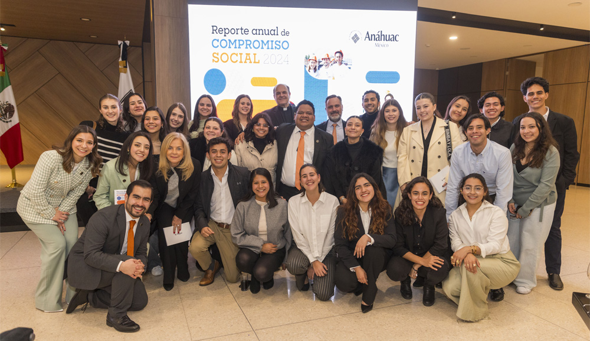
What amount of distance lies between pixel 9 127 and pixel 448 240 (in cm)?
785

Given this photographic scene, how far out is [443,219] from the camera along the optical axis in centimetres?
288

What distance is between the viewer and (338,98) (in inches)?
152

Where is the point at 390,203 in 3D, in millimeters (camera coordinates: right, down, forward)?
(979, 339, 3674)

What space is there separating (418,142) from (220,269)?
91.5 inches

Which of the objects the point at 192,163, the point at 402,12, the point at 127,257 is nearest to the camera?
the point at 127,257

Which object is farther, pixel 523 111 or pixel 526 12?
pixel 523 111

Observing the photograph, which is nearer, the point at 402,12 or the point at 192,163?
the point at 192,163

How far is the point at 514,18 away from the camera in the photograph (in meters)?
7.55

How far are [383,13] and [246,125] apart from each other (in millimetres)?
2861

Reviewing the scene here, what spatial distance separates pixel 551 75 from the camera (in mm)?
9742

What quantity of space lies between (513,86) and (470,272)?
421 inches

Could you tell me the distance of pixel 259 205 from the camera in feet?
10.4

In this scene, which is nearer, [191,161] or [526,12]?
[191,161]

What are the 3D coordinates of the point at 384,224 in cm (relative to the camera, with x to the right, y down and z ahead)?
(73, 44, 289)

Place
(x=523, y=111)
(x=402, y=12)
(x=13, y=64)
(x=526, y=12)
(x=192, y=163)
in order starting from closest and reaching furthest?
(x=192, y=163) → (x=402, y=12) → (x=526, y=12) → (x=13, y=64) → (x=523, y=111)

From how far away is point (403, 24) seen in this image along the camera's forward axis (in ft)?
17.2

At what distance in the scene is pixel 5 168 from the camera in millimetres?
9555

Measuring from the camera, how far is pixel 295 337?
2377mm

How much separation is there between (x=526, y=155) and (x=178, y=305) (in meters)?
3.14

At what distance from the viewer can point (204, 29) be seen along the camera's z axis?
480 cm

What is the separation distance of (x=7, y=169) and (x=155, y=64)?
7335 millimetres

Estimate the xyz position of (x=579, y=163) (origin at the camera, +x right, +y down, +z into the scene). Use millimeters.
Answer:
(7361, -183, 9266)
